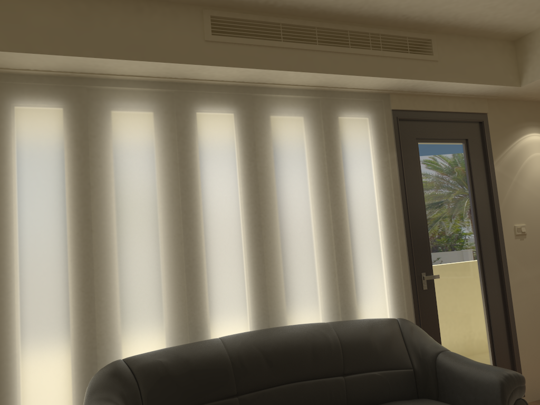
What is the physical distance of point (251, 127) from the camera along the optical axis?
3307 mm

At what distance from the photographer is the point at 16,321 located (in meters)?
2.65

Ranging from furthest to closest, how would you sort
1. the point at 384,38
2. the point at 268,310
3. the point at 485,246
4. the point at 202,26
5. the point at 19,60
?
the point at 485,246 → the point at 384,38 → the point at 268,310 → the point at 202,26 → the point at 19,60

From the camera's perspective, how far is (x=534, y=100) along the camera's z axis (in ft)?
14.2

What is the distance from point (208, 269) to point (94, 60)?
1.46 m

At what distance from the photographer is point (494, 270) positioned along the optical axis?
3957 mm

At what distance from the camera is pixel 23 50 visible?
259cm

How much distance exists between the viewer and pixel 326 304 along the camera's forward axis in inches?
131

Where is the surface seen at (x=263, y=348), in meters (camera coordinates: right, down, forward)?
(-0.04, 0.86, 2.75)

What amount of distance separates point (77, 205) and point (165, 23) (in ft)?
4.07

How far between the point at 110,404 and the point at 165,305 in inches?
27.5

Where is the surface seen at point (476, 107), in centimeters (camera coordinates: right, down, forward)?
(180, -83, 407)

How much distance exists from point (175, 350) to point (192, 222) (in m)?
0.82

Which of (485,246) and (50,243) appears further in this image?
(485,246)

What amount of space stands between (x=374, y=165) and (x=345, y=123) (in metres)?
0.40

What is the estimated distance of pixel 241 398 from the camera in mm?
2599

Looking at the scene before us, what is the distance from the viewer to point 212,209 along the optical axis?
10.3 feet

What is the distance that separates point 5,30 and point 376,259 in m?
2.81

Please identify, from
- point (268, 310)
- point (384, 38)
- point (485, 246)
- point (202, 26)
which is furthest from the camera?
point (485, 246)

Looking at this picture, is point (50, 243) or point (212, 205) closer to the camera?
point (50, 243)

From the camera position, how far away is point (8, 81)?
2.80 metres

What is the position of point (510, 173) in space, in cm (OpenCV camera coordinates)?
(212, -25, 413)

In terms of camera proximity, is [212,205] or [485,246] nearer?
[212,205]
